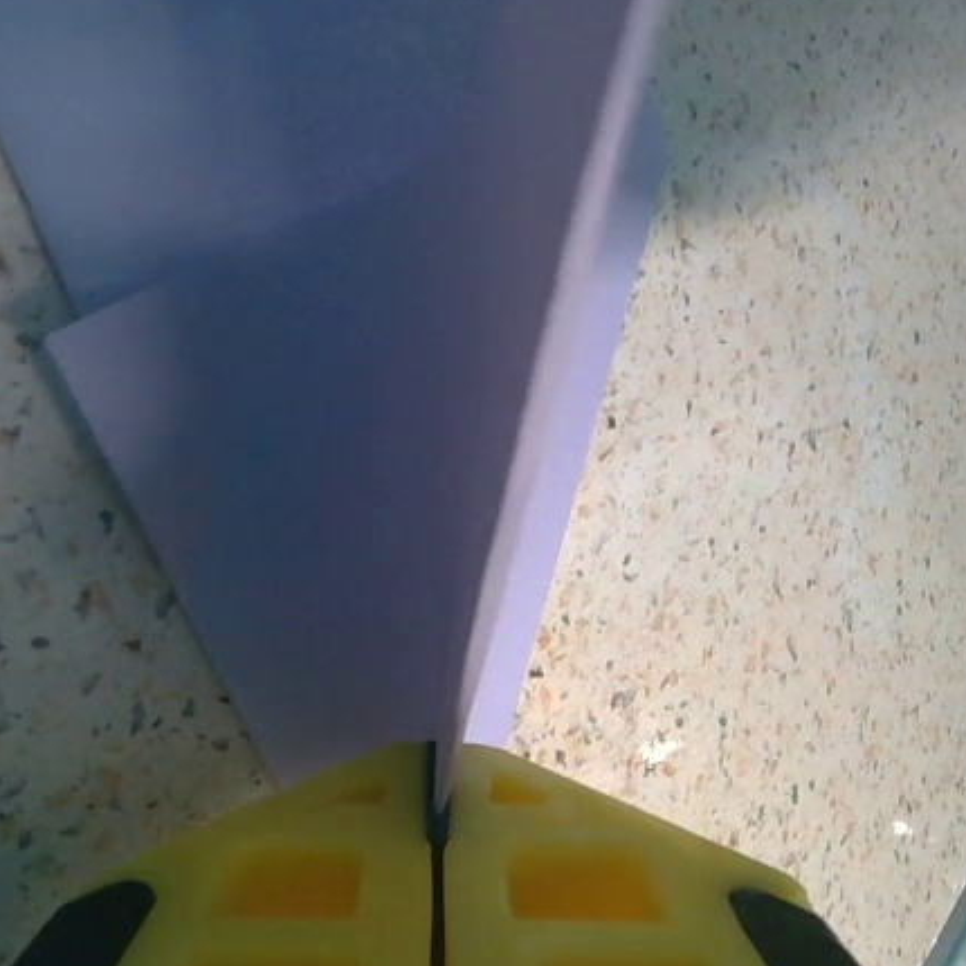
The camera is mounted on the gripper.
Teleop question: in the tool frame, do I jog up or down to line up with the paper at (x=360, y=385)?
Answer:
Up.
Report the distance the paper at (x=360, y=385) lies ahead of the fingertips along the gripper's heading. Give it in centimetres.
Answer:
3.0 centimetres.
